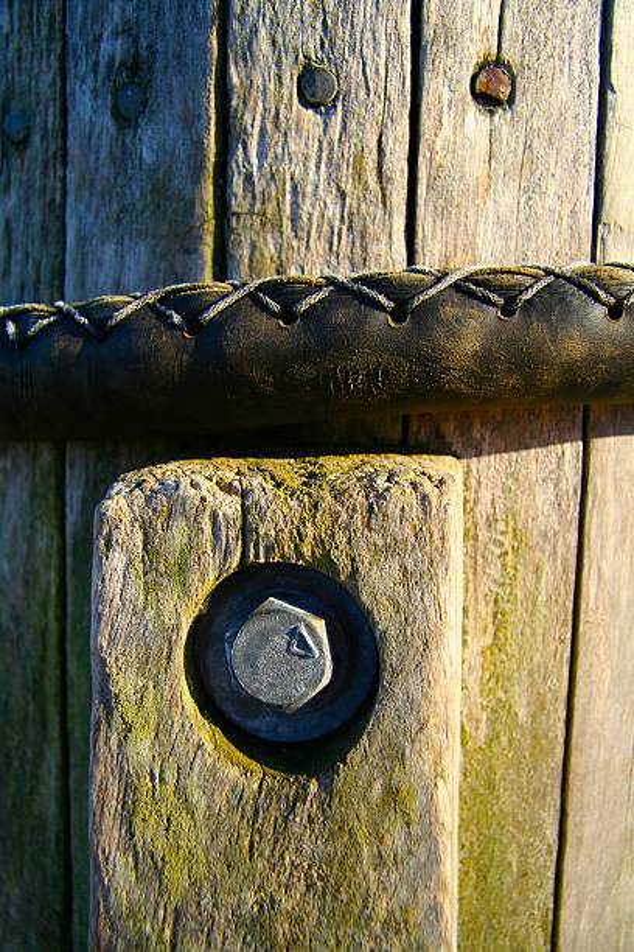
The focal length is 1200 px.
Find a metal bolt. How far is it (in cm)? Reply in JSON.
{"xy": [282, 655], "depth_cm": 31.6}
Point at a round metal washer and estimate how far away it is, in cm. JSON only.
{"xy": [341, 643], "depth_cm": 32.0}
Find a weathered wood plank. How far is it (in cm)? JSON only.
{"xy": [227, 803], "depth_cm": 31.3}
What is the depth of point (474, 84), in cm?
35.7
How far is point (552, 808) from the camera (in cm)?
36.9
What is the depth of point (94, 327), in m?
0.34
